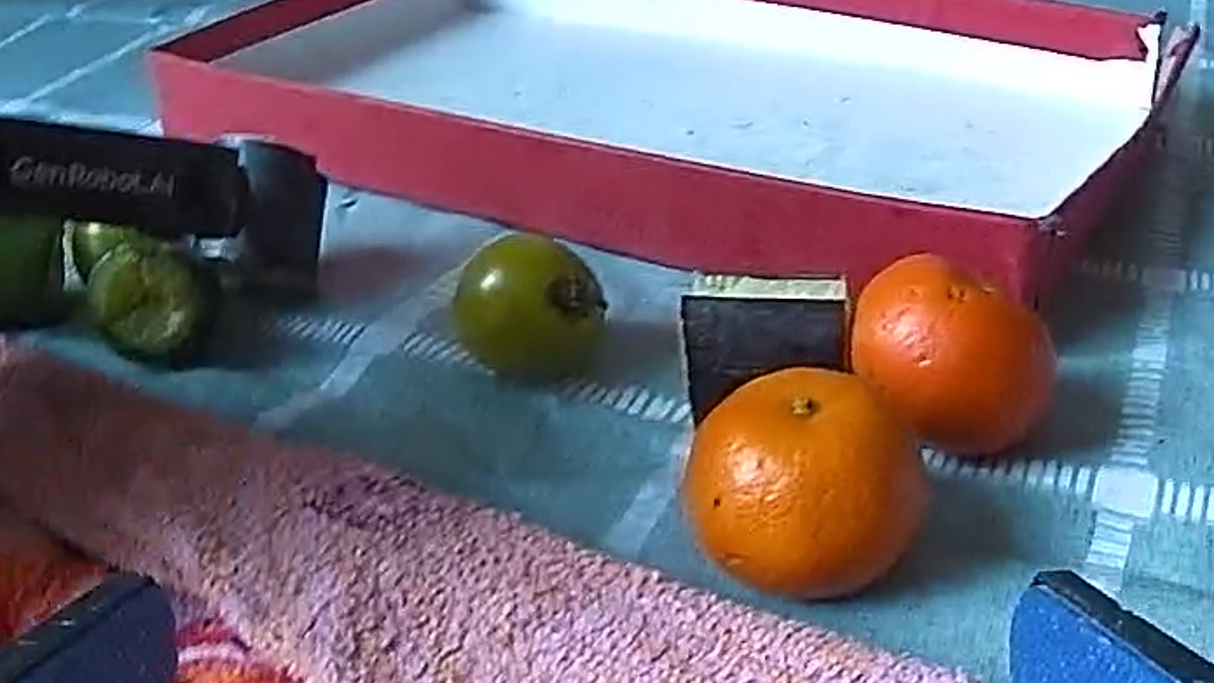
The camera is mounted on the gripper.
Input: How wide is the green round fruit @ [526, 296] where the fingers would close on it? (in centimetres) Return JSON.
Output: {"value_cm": 3.5}
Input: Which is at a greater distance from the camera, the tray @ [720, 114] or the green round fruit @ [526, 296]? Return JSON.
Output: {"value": "tray"}
